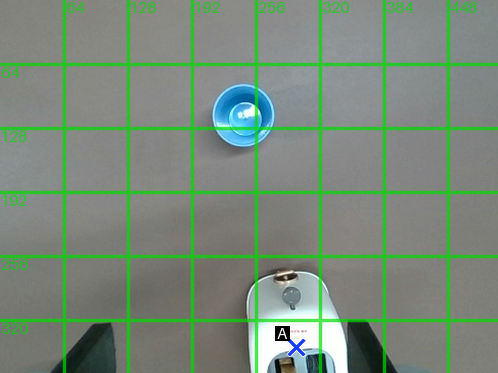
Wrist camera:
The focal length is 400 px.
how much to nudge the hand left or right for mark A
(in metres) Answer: 0.063 metres to the right
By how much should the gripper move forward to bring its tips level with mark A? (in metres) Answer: 0.321 metres
